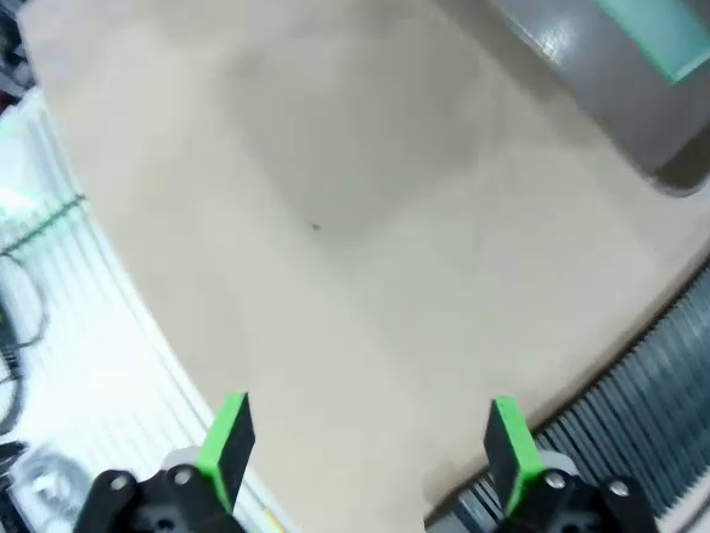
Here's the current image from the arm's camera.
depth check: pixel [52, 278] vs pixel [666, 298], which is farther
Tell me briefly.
pixel [52, 278]
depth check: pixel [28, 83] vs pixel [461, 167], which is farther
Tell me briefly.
pixel [28, 83]
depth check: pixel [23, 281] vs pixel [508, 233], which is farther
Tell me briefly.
pixel [23, 281]
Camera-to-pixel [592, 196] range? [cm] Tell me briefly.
Maybe 36.9 cm.
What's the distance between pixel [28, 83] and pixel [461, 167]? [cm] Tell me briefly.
Straight line: 182.4 cm.
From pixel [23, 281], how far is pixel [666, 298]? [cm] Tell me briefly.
About 87.3 cm apart.
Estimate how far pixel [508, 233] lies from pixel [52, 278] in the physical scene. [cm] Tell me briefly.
Around 63.1 cm.
